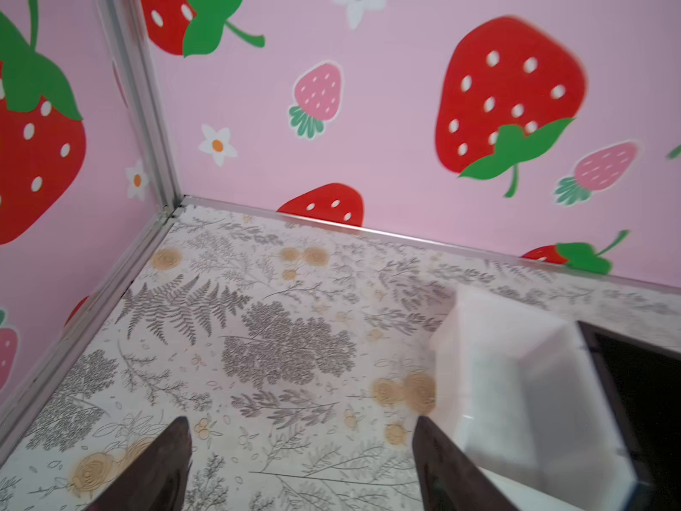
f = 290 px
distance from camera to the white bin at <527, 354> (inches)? About 14.3 inches
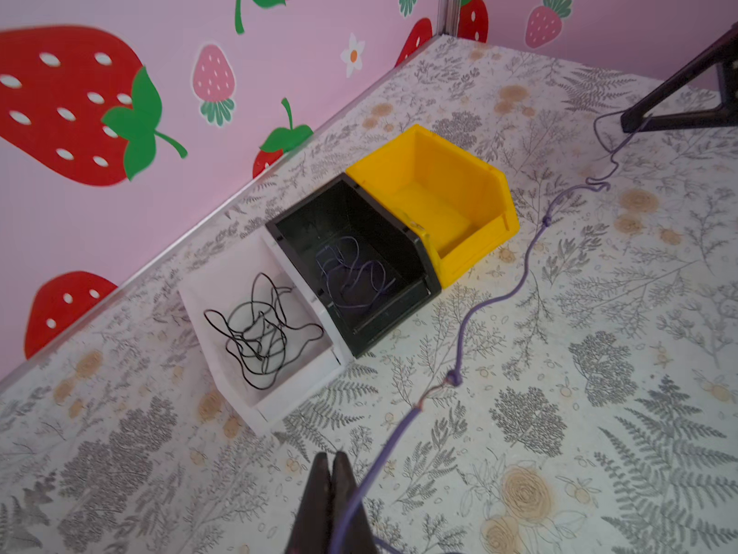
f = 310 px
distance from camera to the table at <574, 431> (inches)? About 11.7 inches
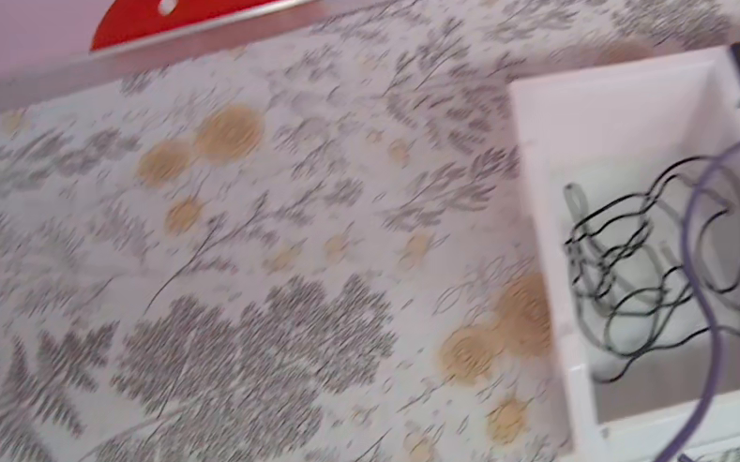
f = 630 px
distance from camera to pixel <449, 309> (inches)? About 13.8 inches
